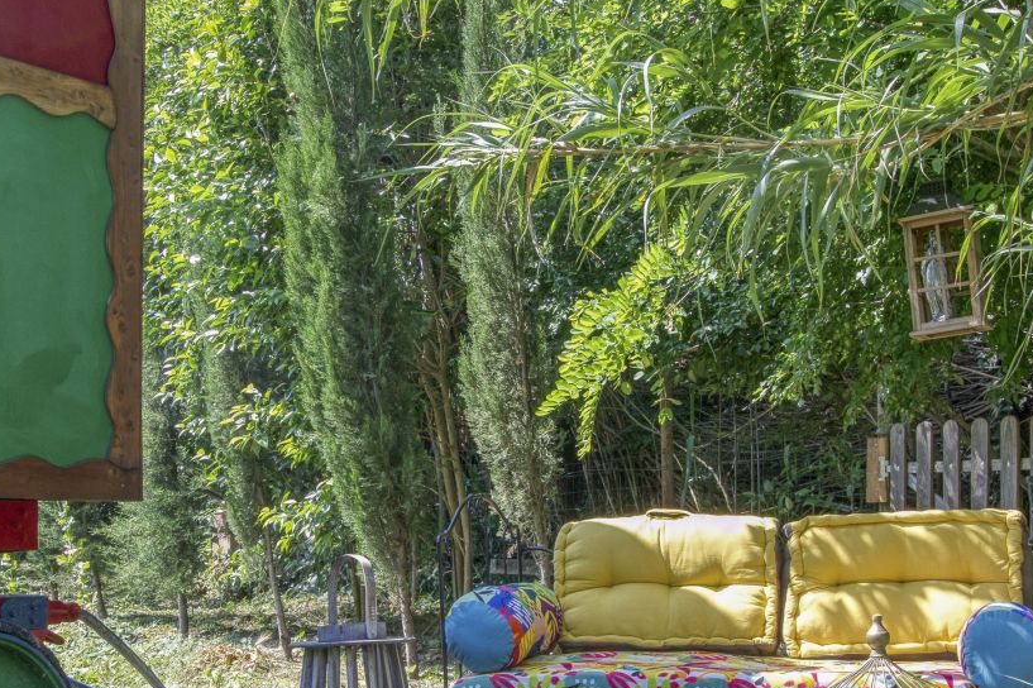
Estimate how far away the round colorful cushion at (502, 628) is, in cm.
411.3
